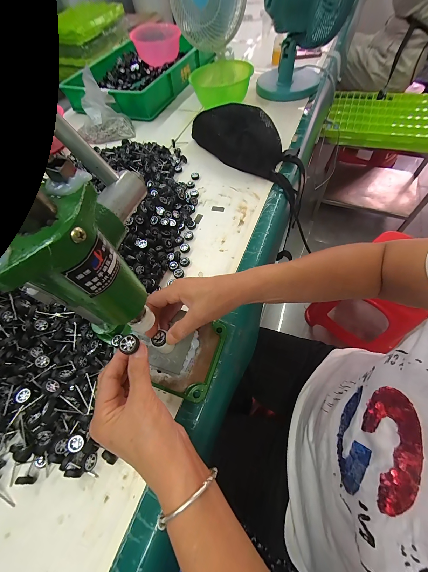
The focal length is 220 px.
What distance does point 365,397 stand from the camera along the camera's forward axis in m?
0.24

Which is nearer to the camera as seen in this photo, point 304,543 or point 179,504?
point 179,504

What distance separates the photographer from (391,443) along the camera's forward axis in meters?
0.20

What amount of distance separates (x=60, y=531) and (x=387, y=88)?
77.15 inches

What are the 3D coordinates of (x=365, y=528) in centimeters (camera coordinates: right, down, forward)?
(12.7, 20.4, 18.8)

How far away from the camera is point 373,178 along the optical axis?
1.45m

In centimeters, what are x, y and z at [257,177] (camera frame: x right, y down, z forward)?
(10.4, -25.9, 53.4)

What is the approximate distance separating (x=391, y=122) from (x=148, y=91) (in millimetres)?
1122

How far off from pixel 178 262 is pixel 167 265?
0.074 feet

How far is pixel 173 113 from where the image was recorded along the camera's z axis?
2.364 ft

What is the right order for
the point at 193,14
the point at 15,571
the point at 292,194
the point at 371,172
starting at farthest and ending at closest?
the point at 371,172, the point at 193,14, the point at 292,194, the point at 15,571

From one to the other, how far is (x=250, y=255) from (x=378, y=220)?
142.4 centimetres

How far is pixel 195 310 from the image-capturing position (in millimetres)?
266

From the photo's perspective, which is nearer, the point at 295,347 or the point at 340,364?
the point at 340,364

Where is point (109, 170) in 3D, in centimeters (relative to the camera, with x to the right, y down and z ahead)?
(-8.5, -9.4, 18.2)

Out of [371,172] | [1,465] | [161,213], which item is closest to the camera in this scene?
[1,465]

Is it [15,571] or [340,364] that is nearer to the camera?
[15,571]

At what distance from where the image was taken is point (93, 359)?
0.33 m

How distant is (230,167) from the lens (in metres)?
0.56

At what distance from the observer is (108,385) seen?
21.8 centimetres

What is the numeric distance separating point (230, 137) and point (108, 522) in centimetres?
68.8

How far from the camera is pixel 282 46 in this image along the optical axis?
662mm

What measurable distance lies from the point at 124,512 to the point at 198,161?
0.69 metres
